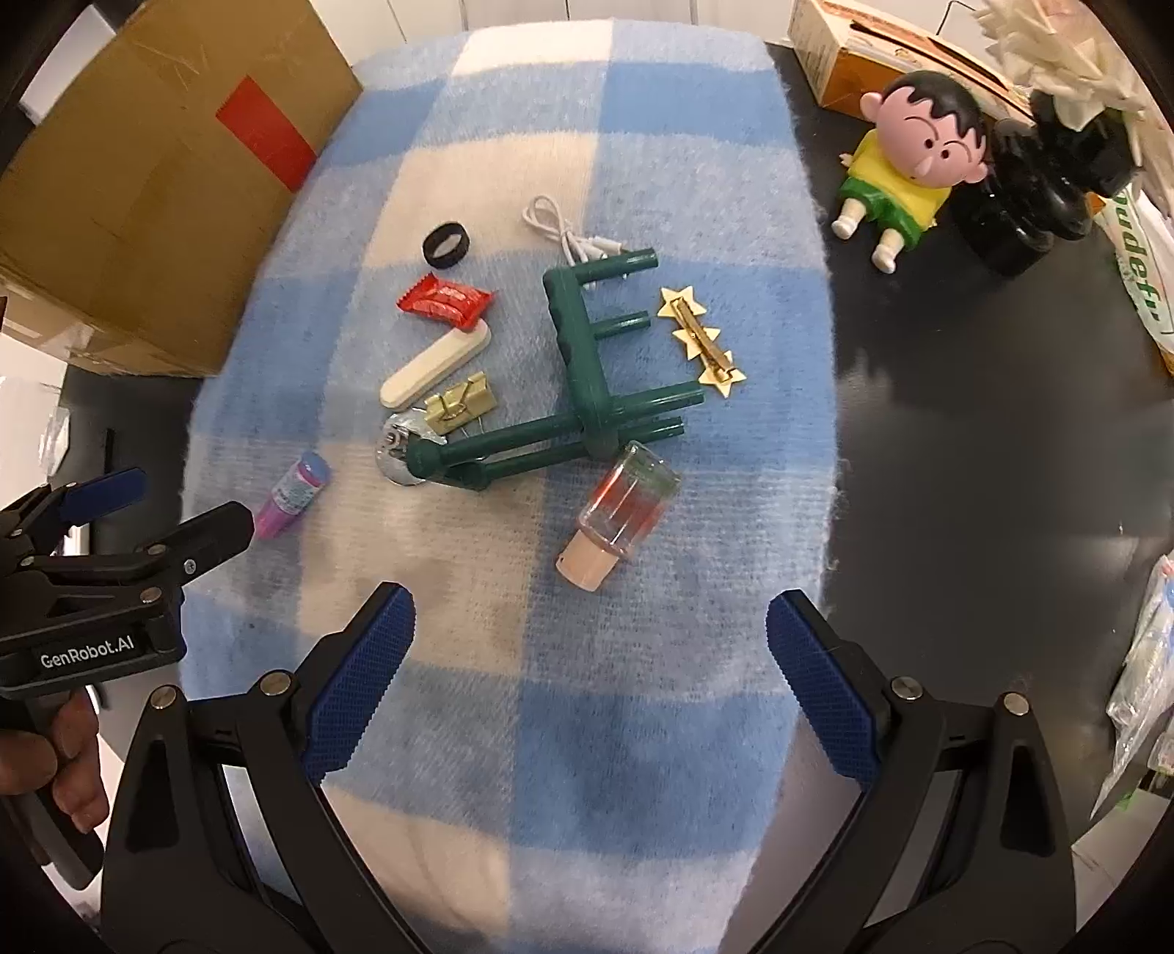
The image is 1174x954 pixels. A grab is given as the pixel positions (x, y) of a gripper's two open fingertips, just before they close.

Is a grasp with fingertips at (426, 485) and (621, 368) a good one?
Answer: Yes

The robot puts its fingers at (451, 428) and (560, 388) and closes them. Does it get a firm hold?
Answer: No

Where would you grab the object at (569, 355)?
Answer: [[527, 390], [641, 360]]

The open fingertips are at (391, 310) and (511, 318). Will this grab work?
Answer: Yes

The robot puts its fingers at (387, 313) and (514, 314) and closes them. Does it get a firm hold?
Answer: Yes

